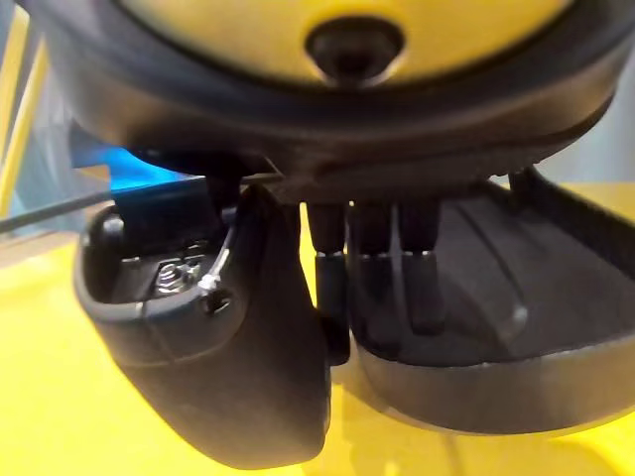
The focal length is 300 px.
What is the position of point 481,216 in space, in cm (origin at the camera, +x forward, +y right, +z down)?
(23.5, 12.3, -2.1)

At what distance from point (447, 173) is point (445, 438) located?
0.12 metres

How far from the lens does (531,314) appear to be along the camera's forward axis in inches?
5.66

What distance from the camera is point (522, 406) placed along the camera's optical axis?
93 mm

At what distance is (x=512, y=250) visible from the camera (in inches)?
7.71

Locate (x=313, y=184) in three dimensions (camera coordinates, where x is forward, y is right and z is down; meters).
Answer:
(0.070, -0.003, -0.014)

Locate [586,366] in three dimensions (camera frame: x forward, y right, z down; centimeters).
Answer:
(8.7, 7.7, 3.6)

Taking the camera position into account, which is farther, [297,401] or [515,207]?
[515,207]

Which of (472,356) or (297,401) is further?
(472,356)

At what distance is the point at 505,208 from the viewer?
0.24 meters

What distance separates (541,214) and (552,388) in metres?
0.18

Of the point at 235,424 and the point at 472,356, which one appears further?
the point at 472,356

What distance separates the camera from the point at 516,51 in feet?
0.15

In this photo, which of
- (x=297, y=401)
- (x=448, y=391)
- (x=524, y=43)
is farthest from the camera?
(x=448, y=391)

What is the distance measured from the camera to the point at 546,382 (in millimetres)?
90

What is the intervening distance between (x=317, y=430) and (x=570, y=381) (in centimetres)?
7.6

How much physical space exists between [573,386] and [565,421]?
0.01 m

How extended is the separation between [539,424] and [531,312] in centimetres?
6.7

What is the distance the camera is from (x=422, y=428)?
126 millimetres

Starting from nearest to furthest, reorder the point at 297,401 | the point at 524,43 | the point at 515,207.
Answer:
the point at 524,43 → the point at 297,401 → the point at 515,207

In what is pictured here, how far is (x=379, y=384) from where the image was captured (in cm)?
11.0

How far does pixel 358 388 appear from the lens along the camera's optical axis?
5.75 inches

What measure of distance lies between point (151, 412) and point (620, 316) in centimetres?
22.9
